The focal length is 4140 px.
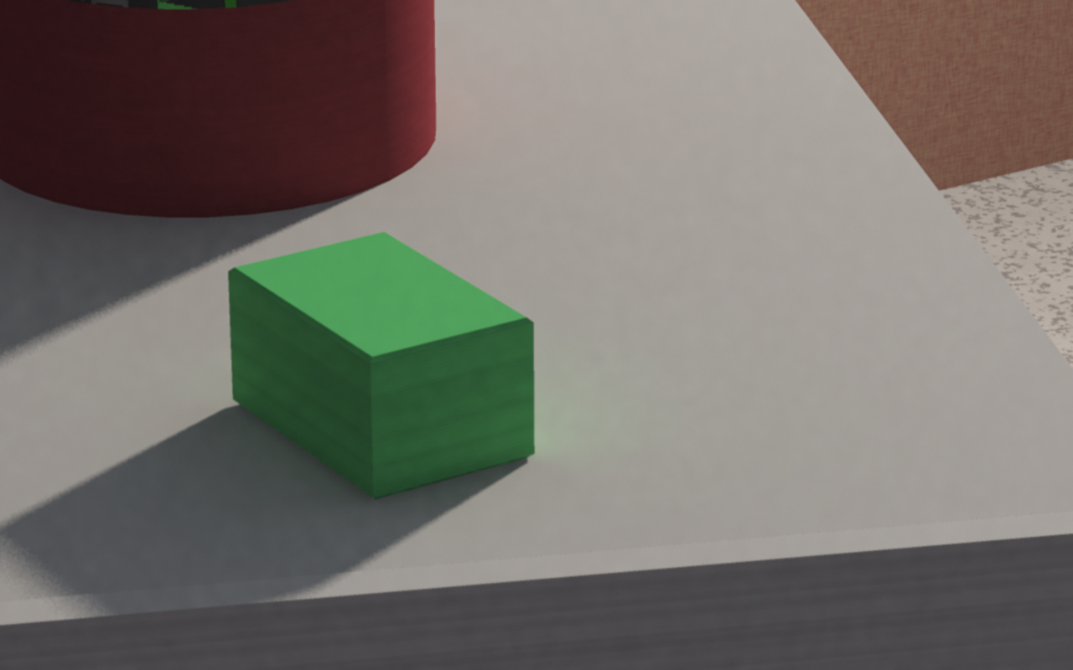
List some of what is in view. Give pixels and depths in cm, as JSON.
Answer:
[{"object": "block", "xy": [382, 363], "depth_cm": 63.5}]

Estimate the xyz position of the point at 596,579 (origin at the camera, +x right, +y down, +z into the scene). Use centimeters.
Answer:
(0.9, 3.7, 61.9)

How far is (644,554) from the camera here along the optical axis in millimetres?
625

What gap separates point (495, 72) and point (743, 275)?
117mm

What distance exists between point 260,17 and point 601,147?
0.261 ft

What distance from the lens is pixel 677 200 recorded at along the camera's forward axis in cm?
76.1

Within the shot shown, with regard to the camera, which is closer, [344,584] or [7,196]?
[344,584]

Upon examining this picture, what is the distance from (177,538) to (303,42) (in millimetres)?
143

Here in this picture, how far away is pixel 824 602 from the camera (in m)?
0.628

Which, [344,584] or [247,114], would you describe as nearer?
[344,584]

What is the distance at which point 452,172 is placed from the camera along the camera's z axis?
775 millimetres

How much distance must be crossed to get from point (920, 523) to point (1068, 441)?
0.133 ft

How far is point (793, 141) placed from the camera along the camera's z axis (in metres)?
0.790

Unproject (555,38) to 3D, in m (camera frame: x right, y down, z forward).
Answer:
(0.004, -0.061, 0.846)

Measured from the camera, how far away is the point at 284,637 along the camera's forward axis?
61.3 centimetres

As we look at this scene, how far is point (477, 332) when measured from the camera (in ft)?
2.112

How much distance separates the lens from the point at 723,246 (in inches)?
29.15

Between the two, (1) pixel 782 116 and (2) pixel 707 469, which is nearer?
(2) pixel 707 469
